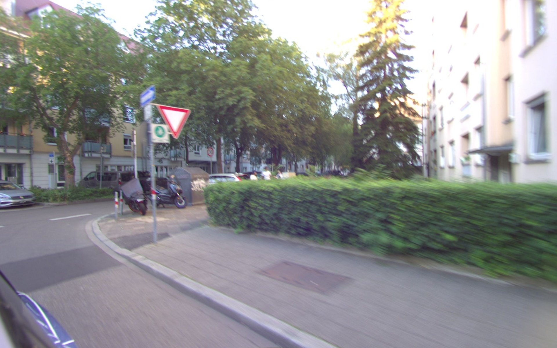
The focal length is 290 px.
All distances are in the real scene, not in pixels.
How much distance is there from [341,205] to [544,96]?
19.4 feet

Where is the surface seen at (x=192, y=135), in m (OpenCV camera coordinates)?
(-4.02, -1.81, 14.28)

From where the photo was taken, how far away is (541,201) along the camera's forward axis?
3.32 m

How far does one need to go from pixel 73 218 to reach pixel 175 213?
12.9 feet

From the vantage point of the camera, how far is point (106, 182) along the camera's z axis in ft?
70.5

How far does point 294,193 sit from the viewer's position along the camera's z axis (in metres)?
5.76

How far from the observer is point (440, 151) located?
22146mm

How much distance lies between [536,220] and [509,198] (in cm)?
35

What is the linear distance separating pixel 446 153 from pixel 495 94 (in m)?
9.67

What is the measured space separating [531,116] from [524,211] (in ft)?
19.5

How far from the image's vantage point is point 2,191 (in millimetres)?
15836

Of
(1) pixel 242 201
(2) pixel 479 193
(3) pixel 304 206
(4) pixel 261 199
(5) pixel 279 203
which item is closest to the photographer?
(2) pixel 479 193

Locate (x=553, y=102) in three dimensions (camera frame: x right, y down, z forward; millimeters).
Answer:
(6109, -1496, 6336)

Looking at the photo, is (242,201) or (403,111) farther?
(403,111)

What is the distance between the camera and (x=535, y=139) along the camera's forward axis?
7.54 metres

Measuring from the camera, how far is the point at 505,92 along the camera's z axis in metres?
9.91

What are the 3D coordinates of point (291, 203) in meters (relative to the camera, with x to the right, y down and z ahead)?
(0.36, 0.59, 5.83)

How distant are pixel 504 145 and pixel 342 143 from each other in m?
16.3

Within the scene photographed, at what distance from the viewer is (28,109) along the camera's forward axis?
59.4 ft

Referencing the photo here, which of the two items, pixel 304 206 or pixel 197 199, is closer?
pixel 304 206

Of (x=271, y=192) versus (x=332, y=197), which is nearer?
(x=332, y=197)

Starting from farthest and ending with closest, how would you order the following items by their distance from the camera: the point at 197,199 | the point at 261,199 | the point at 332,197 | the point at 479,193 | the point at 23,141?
the point at 23,141 → the point at 197,199 → the point at 261,199 → the point at 332,197 → the point at 479,193

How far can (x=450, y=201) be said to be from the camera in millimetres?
3968
